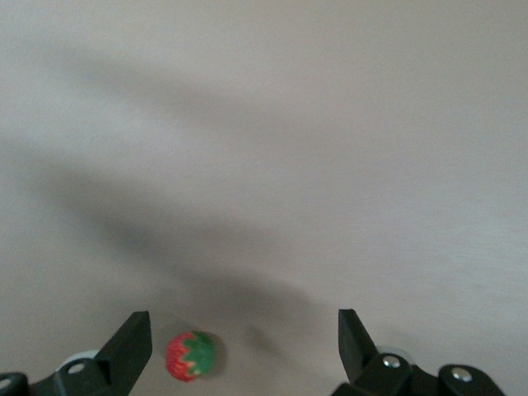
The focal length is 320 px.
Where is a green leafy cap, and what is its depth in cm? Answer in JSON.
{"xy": [190, 355], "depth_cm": 21.5}
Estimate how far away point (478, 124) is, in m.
0.221
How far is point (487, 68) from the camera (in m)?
0.225
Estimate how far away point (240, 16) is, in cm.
26.7
